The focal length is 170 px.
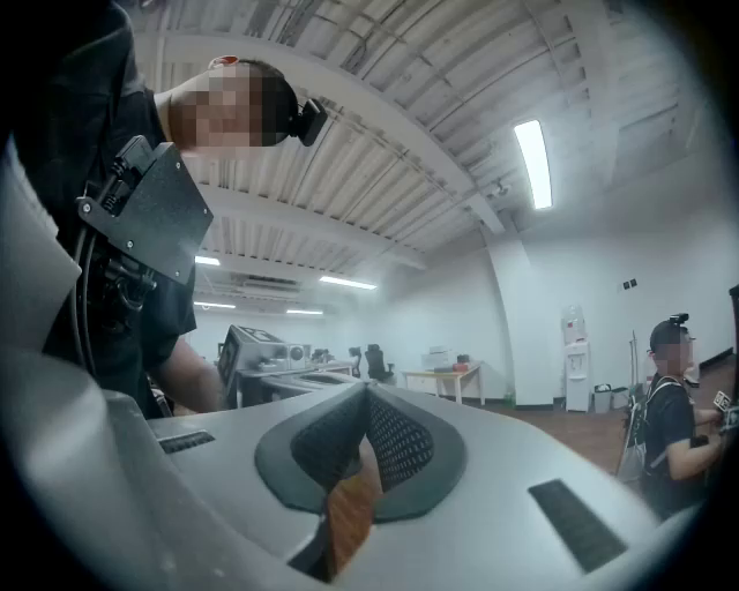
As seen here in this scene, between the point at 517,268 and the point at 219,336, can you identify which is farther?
the point at 219,336

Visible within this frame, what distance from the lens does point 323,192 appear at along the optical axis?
2.518 m

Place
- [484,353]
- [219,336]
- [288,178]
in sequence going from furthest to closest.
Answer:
[219,336] > [484,353] > [288,178]

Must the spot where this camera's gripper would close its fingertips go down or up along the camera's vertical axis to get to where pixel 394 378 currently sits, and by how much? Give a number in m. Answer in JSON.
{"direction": "down", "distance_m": 2.160}

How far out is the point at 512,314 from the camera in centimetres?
267.2

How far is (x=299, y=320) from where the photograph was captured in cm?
594.1

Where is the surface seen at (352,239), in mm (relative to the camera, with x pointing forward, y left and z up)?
(3191, 294, 1100)

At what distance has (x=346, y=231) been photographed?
3156 mm

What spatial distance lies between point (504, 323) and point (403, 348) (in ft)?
8.158

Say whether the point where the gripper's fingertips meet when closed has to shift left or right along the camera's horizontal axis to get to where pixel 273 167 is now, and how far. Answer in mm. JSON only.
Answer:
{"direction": "left", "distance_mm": 1339}

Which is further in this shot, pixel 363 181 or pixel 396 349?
pixel 396 349

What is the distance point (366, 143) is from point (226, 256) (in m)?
3.900

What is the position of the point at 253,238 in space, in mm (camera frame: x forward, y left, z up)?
(3243, 2454, 1273)

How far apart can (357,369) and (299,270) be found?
344.9 cm

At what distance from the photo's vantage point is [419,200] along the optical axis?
9.089 ft

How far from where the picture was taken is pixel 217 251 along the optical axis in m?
3.342

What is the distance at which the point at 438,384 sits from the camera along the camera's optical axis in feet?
11.877

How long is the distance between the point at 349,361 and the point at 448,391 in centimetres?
304.2

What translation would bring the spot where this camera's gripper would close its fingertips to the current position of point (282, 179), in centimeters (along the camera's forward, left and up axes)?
(206.4, 127.9, 182.6)

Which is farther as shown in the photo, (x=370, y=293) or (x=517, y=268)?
(x=370, y=293)

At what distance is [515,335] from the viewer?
2.577 m

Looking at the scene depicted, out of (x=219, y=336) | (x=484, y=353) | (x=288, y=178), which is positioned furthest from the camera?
(x=219, y=336)

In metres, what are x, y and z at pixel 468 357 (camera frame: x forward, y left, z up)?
(3.124, -1.998, -1.191)

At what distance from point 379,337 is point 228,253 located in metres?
4.666

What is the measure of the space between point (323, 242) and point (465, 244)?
10.538ft

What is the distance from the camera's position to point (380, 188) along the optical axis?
2534 mm

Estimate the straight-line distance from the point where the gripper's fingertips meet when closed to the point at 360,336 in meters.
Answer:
5.746
